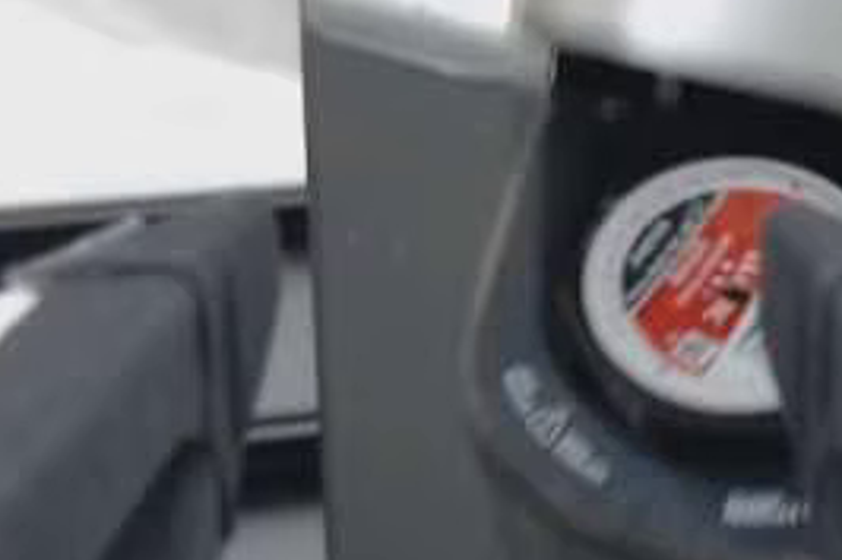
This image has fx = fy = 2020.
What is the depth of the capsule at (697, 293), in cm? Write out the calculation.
Physical size ≈ 4.1 cm
Opposite edges: (645, 393), (768, 160)
Size in the image = √((768 - 645)² + (393 - 160)²) = 263 px
Depth = focal length × physical size / size in the image = 2020 × 4.1 / 263 = 31.5 cm
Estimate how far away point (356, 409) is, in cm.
45.0
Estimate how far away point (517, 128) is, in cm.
39.2
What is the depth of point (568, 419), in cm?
31.8
